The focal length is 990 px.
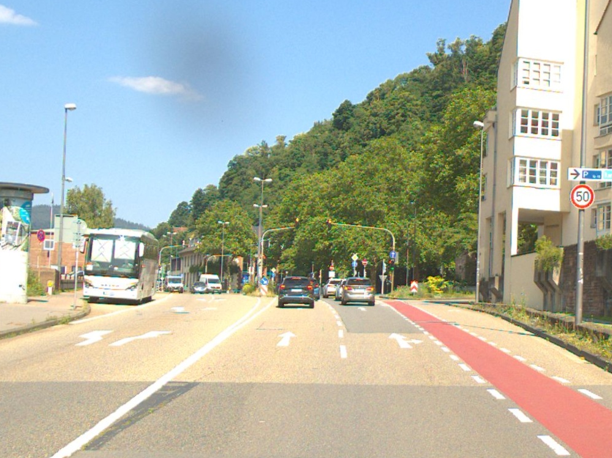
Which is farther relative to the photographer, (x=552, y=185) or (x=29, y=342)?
(x=552, y=185)

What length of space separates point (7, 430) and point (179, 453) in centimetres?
230

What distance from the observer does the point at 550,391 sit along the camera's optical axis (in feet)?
42.2

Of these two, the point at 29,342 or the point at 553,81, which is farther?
the point at 553,81

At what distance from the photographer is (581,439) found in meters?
9.30

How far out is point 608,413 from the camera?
1087cm

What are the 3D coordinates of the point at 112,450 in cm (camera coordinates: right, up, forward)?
(-168, -184, 869)

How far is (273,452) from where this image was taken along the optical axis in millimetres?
8559

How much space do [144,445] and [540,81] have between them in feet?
165

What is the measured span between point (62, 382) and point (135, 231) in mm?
39895

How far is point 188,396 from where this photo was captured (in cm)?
1247

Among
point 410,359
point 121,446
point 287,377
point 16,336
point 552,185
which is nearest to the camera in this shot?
point 121,446

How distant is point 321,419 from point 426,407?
152cm

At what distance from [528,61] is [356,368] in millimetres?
42697

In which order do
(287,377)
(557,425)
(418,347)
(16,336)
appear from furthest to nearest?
(16,336), (418,347), (287,377), (557,425)

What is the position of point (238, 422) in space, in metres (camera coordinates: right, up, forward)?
(-0.71, -1.94, 10.38)

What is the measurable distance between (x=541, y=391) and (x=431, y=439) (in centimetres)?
421

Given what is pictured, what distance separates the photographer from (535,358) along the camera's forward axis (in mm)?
18211

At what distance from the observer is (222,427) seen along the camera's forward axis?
9980mm

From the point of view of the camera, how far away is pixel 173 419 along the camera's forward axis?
10485 mm

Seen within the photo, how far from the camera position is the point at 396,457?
27.4 ft

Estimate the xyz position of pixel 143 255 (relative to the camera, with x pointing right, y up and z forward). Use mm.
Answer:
(-7667, -1206, 47431)

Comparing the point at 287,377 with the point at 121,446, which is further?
the point at 287,377
